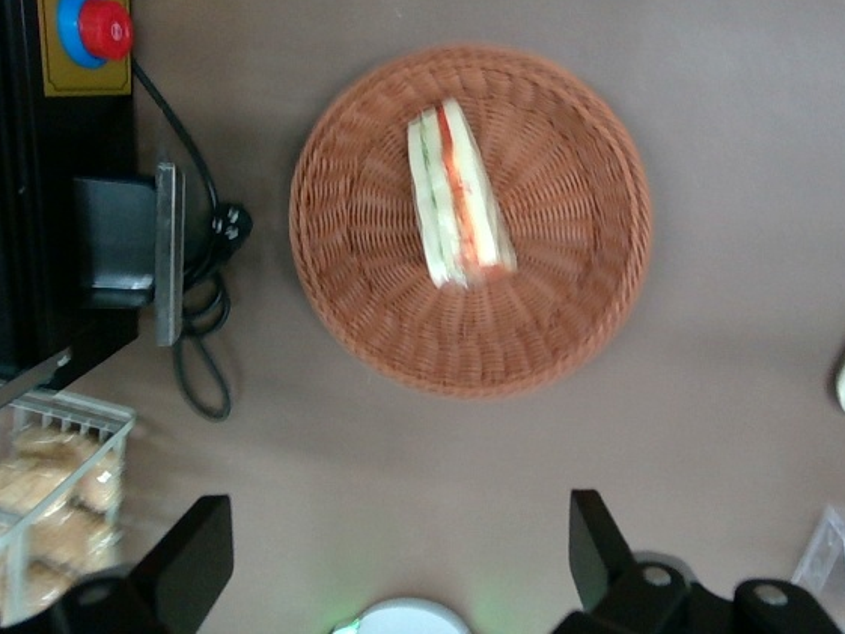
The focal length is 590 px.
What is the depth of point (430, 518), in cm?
61.5
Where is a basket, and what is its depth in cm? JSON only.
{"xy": [586, 213], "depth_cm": 50.2}
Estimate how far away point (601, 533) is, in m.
0.12
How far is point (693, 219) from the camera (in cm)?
50.8
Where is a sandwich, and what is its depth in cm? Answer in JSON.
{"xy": [458, 199], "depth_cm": 41.4}
